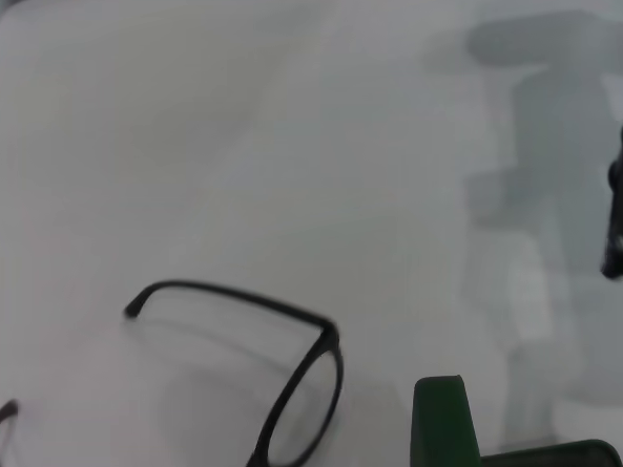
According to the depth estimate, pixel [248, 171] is 52.2 centimeters from the camera.
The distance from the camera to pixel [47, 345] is 46.7 centimeters.
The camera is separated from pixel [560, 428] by 35.2 centimeters.
